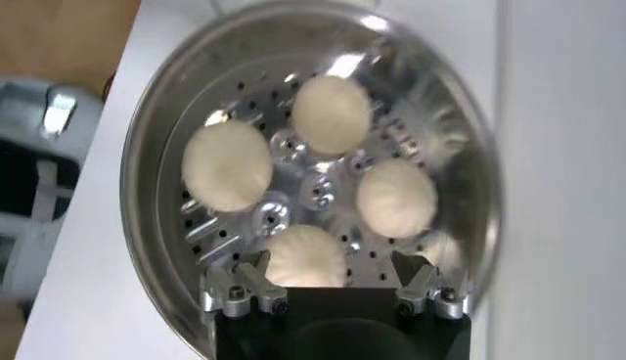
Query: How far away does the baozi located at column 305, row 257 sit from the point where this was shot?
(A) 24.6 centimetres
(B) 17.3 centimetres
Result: A
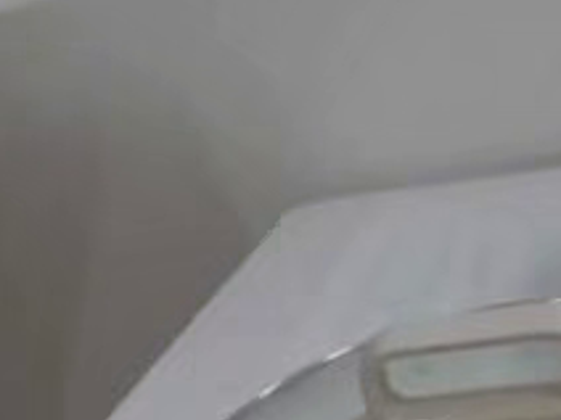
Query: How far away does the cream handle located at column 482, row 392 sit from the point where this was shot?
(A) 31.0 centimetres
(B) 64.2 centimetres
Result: A
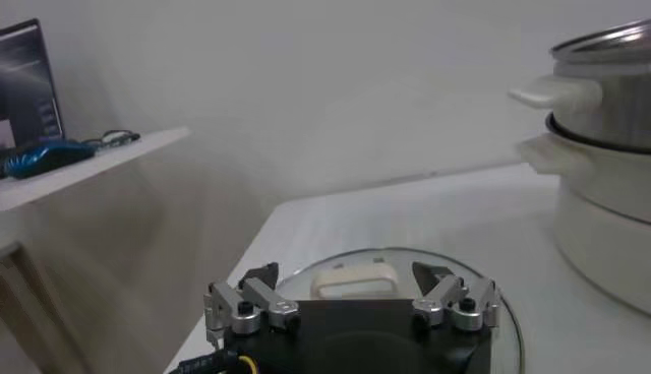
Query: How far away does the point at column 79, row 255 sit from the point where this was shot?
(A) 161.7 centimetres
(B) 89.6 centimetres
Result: B
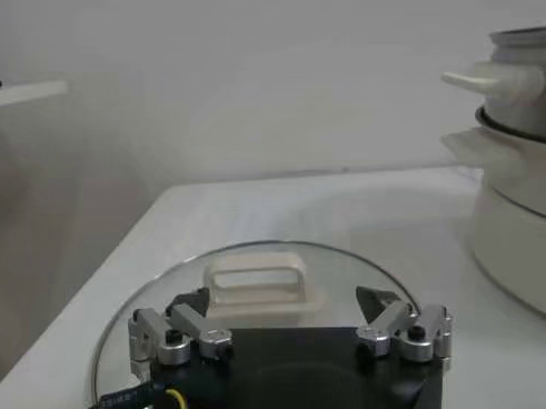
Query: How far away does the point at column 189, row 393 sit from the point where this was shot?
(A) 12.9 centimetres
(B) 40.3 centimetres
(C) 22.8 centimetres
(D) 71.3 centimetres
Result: A
